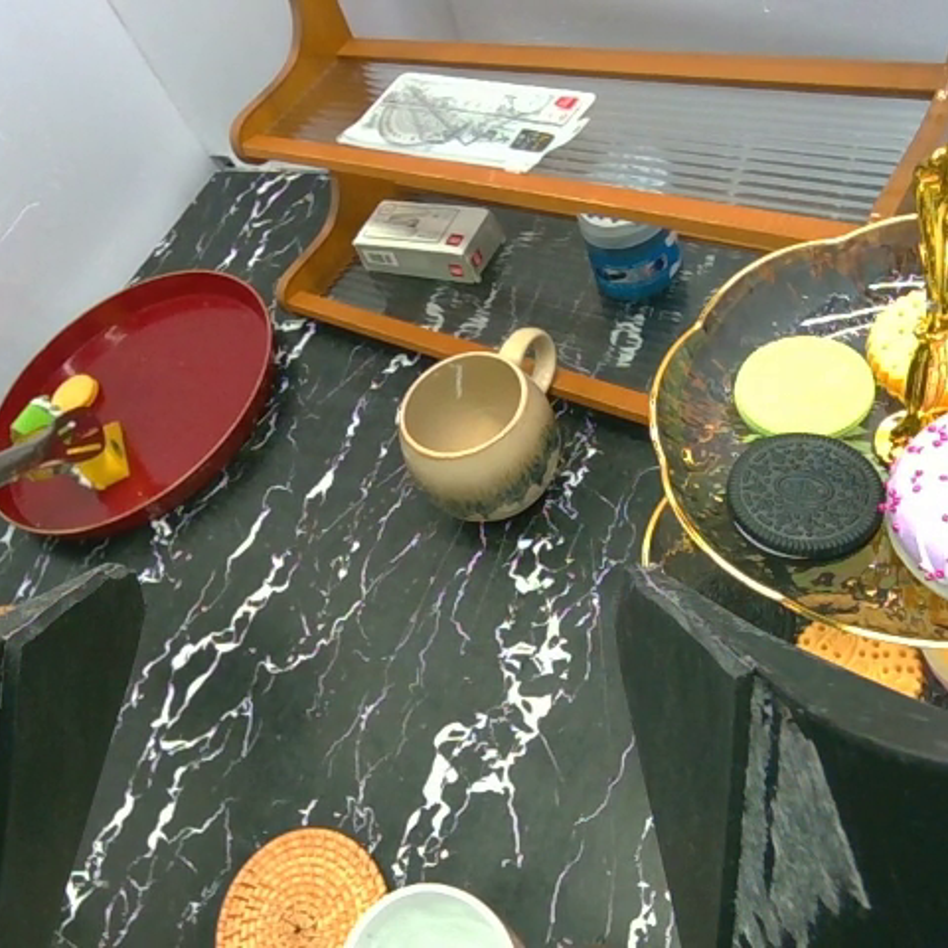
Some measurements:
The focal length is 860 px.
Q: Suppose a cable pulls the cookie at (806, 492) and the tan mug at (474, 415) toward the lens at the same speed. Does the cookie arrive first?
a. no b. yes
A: b
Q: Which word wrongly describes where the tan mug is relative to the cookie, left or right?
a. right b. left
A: a
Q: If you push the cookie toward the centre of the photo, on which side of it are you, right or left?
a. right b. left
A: a
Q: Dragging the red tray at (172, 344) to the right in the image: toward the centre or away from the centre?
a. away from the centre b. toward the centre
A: b
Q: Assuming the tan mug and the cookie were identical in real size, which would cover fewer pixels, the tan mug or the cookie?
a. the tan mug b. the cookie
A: a
